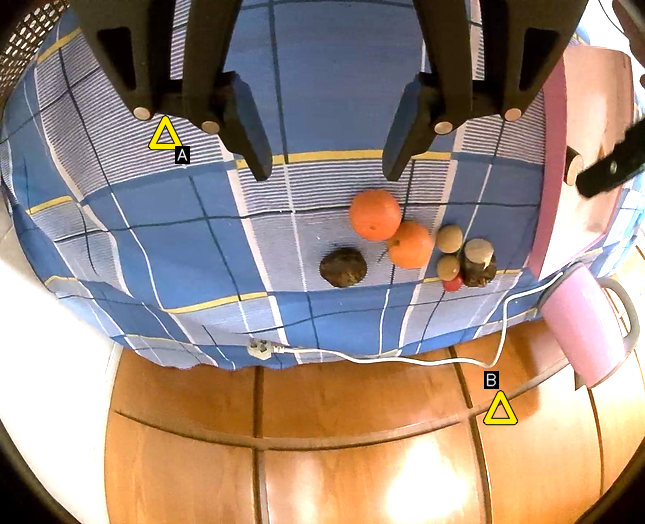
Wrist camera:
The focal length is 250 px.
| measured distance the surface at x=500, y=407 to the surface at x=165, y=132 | 62.7 centimetres |
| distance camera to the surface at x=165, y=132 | 13.7 centimetres |
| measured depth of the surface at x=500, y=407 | 31.1 centimetres |
